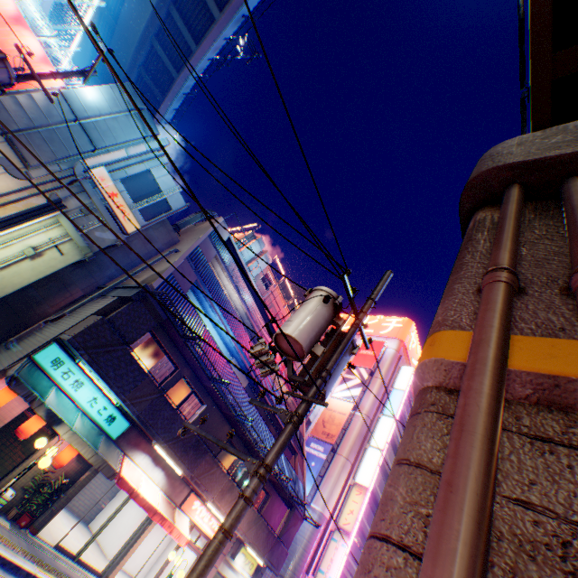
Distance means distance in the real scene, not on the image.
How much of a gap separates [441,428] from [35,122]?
49.6 ft

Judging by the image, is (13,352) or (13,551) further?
(13,352)

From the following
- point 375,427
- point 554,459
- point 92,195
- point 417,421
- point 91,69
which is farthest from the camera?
point 375,427

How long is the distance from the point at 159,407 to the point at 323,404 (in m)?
9.18

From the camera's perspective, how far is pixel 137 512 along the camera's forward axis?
15.4 m

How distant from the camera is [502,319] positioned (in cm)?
194

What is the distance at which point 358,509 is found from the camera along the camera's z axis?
2256cm

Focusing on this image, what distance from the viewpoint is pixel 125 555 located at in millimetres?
11828

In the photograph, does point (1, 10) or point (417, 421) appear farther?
point (1, 10)

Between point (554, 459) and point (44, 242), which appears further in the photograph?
point (44, 242)

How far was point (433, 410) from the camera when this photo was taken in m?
1.94

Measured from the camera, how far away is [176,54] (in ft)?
82.2

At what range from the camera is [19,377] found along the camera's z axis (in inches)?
339

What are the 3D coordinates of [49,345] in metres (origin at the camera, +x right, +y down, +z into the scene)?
(-8.02, 1.89, 9.67)

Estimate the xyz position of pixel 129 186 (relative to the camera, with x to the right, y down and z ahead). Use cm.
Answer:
(-741, -477, 1344)

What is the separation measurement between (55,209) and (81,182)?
221 cm

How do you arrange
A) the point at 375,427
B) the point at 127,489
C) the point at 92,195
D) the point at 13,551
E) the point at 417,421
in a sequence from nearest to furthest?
the point at 417,421 < the point at 13,551 < the point at 127,489 < the point at 92,195 < the point at 375,427

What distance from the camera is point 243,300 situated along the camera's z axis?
20156 mm

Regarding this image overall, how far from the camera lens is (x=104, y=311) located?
1105 cm

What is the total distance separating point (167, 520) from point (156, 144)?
16.8 meters

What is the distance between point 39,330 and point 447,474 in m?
14.9

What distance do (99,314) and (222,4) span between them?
23693mm

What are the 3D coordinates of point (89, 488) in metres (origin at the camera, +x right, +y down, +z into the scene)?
(-10.96, 10.96, 15.90)
